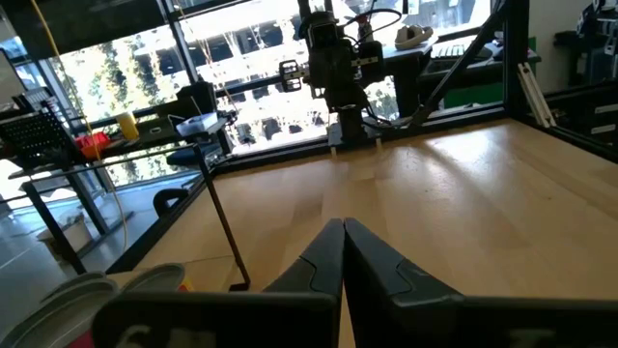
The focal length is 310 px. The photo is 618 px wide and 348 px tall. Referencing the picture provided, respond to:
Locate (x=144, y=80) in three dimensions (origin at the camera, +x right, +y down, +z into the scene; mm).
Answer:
(-1779, -1026, 3299)

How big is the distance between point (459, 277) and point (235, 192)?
478 mm

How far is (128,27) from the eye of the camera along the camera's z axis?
10.237ft

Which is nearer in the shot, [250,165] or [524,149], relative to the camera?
[524,149]

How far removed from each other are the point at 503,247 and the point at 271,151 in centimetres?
60.8

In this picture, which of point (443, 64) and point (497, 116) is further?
point (443, 64)

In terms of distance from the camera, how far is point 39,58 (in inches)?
128.34

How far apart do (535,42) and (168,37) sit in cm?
348.8

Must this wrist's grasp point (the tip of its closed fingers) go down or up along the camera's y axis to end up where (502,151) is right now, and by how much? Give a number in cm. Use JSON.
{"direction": "up", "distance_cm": 6.5}

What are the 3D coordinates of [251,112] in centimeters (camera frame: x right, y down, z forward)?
(-63.2, -67.9, 328.9)

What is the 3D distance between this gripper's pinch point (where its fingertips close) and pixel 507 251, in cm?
30.4

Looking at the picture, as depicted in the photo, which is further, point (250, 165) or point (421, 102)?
point (421, 102)

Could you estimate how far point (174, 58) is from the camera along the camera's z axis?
3212 millimetres

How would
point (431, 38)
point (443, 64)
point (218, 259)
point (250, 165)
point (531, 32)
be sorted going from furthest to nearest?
point (531, 32)
point (431, 38)
point (443, 64)
point (250, 165)
point (218, 259)

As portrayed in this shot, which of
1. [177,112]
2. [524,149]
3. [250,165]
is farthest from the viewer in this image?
[177,112]

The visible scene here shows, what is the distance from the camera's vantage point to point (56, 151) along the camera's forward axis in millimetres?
1982

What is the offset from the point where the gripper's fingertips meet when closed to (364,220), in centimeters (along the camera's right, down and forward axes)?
(6.6, 4.4, 34.2)

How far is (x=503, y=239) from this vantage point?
1.147 feet

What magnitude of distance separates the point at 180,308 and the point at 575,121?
0.903m

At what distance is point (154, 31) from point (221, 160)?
9.860ft

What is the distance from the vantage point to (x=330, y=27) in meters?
0.551

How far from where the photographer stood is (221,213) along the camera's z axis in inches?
13.29

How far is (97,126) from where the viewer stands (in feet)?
11.459

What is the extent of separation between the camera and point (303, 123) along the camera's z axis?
3305 millimetres

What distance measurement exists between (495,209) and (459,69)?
395 millimetres

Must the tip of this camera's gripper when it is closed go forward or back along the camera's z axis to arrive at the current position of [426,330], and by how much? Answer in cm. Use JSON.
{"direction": "back", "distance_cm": 6.6}

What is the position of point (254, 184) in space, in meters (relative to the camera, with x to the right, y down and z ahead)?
(-0.126, 0.015, 0.687)
